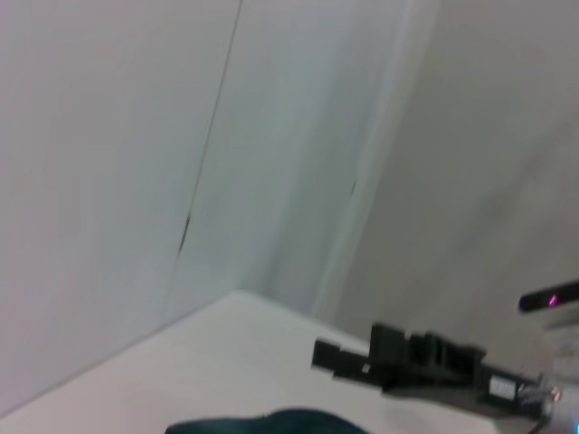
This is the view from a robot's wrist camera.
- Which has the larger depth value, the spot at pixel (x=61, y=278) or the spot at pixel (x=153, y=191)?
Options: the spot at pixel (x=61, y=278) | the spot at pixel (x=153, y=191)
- the spot at pixel (x=153, y=191)
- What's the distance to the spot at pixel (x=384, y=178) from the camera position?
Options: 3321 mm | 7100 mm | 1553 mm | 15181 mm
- 1553 mm
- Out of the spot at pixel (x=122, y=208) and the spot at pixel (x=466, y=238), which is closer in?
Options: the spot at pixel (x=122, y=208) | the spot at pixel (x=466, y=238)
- the spot at pixel (x=122, y=208)
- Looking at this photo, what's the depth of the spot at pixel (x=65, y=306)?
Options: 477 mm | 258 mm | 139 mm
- 477 mm
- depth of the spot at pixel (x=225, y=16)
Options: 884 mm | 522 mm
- 522 mm
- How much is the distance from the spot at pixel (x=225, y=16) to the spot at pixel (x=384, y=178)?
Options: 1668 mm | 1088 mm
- 1088 mm
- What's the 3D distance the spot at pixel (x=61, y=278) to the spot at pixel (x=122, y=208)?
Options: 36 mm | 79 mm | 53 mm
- 79 mm
